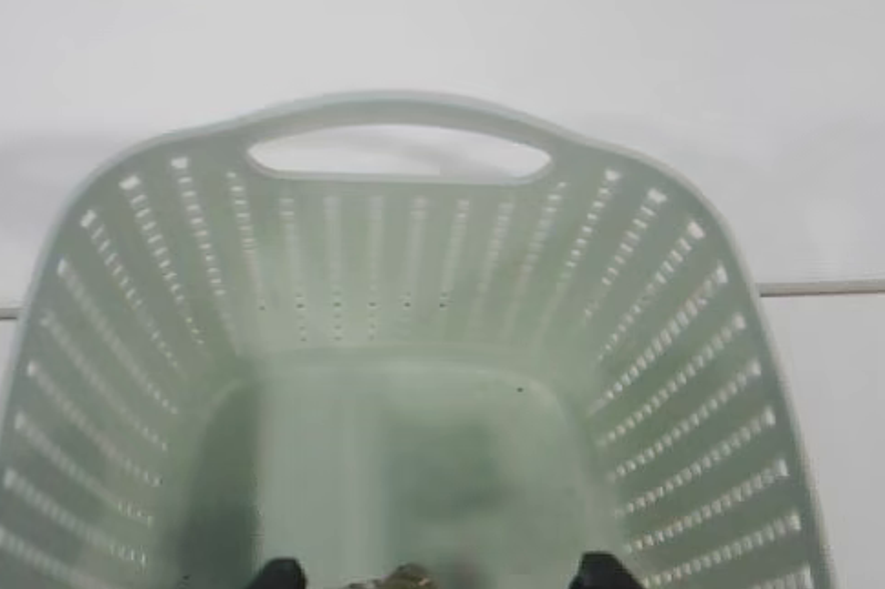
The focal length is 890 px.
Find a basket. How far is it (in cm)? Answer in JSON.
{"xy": [406, 265], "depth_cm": 23.8}
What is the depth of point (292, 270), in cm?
23.5
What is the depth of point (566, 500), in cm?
26.3
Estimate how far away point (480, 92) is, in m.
0.312
